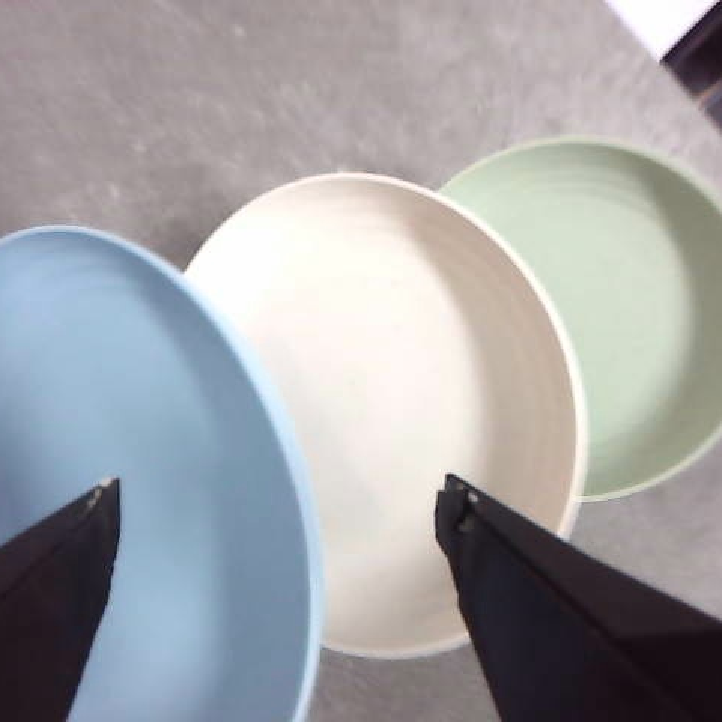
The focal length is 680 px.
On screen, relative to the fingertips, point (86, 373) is higher.
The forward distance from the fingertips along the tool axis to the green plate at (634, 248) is 10.4in.
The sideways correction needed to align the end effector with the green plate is 7.7in right.
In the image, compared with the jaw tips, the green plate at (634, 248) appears higher.
